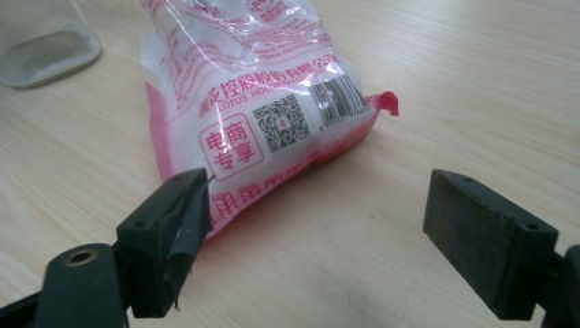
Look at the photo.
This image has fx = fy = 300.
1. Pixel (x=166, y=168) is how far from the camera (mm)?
around 147 millimeters
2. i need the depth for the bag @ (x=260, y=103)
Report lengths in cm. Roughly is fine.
around 14 centimeters
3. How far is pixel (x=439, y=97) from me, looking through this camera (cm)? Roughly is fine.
around 21 centimeters
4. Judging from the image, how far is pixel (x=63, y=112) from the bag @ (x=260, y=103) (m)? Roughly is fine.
around 0.16 meters
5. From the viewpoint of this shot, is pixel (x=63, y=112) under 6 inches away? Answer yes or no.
no
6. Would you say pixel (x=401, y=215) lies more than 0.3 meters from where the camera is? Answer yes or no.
no
